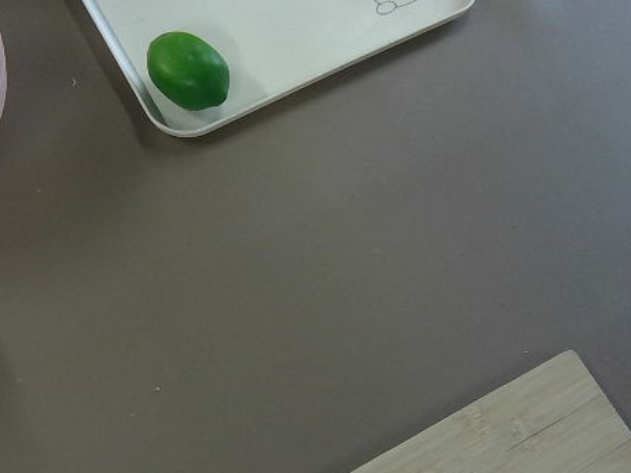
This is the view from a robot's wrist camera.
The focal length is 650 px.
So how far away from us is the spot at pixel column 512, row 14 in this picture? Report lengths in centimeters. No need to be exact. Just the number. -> 56
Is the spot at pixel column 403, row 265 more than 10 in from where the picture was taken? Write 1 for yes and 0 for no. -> 1
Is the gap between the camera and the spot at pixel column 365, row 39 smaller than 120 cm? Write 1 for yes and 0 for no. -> 1
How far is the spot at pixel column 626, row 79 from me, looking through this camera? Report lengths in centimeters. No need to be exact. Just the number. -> 54
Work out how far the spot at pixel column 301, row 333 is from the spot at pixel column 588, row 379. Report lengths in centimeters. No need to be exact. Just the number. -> 18
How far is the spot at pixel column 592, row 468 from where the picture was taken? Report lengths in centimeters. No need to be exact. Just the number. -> 41
